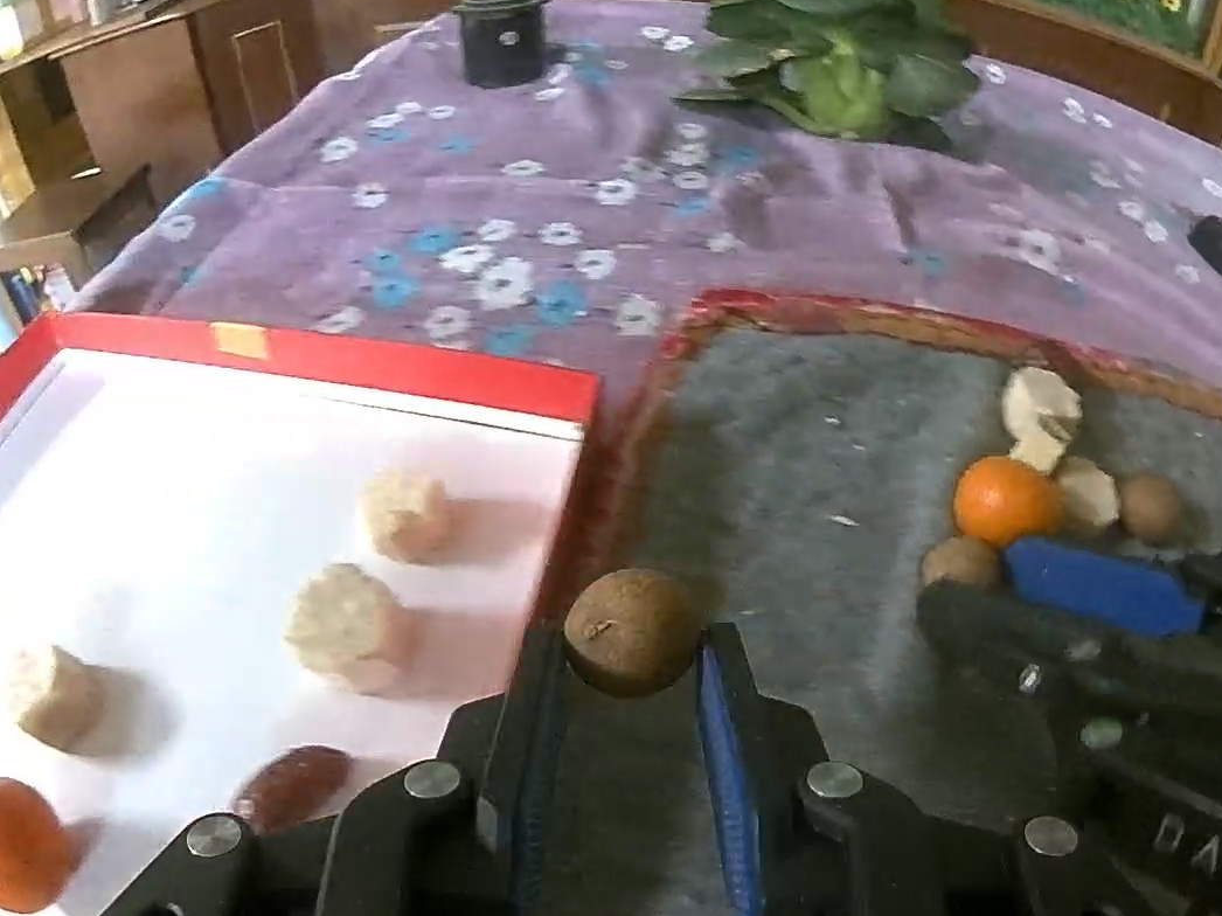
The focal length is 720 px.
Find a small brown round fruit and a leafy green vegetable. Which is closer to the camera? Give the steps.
Small brown round fruit: pixel (633, 633), depth ≈ 11.2 cm
Leafy green vegetable: pixel (830, 53), depth ≈ 33.8 cm
Comparison: 11.2 < 33.8
Answer: small brown round fruit
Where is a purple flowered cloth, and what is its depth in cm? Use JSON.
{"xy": [520, 181], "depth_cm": 33.8}
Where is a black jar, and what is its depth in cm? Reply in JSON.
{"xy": [502, 35], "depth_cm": 41.0}
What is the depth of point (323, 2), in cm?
108.8
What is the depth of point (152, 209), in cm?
107.9
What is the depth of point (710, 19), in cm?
35.9
